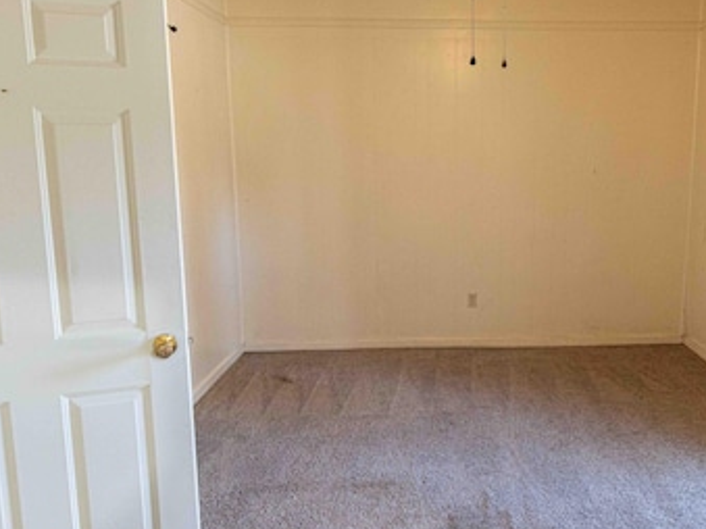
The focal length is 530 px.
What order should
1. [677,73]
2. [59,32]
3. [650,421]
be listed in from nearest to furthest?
[59,32] → [650,421] → [677,73]

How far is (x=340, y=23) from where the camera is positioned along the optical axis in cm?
383

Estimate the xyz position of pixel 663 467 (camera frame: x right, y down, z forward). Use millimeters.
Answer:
(1500, 976, 2369)

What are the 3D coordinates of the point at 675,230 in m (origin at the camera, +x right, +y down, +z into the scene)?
(2.52, -0.26, 3.72)

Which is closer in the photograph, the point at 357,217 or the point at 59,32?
the point at 59,32

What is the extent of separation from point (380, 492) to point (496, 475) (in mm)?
548

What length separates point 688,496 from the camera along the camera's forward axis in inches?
84.6

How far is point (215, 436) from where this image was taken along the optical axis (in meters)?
3.11

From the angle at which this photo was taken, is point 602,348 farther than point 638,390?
Yes

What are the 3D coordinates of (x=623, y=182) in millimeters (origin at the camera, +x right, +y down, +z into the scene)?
(2090, -630, 3721)

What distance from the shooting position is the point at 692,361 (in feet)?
11.5

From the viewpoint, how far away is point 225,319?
13.3ft

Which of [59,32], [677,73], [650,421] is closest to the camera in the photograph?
[59,32]

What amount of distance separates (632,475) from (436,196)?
2315 millimetres

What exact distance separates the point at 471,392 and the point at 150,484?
2054 millimetres

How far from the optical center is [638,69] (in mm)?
3557

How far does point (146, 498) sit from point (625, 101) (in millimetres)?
3747

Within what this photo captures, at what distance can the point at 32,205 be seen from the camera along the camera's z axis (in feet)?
5.37

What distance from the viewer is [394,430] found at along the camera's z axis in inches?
117

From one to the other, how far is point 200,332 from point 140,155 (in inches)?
83.2

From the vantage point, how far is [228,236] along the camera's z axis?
4.08 meters

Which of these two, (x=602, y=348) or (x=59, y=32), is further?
(x=602, y=348)

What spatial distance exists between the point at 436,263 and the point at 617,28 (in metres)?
2.22
